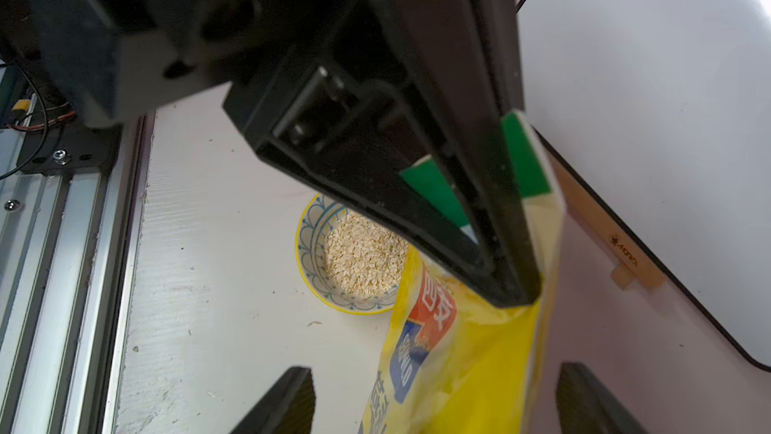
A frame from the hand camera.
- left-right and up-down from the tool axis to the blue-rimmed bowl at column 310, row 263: Left by 11 cm, then down by 12 cm
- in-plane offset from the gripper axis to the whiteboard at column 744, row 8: Right by 26 cm, then up by 7 cm
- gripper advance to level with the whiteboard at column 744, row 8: 28 cm
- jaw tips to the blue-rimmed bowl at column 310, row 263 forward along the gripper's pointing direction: 19 cm
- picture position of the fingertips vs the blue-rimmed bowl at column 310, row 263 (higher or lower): Lower
